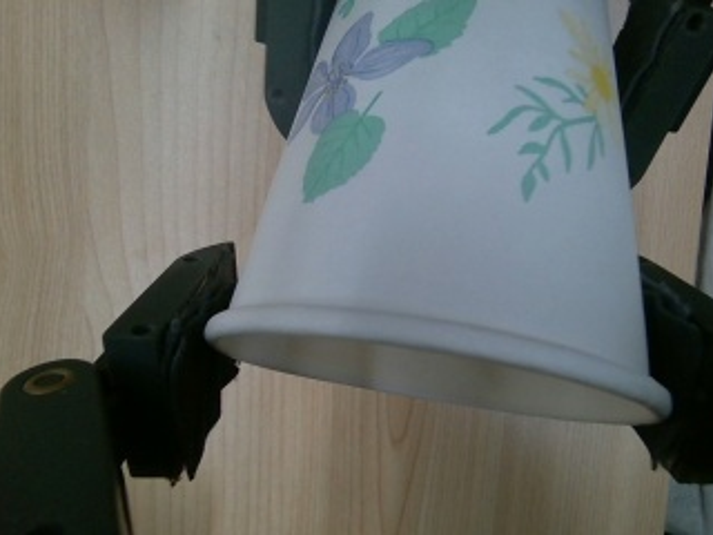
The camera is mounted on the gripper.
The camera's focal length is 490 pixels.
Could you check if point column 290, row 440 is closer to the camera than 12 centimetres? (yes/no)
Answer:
No.
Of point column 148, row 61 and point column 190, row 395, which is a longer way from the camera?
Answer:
Point column 148, row 61.
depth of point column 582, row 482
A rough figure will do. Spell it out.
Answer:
Twenty-one centimetres.
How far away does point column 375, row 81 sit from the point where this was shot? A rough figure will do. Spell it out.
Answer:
Six centimetres.
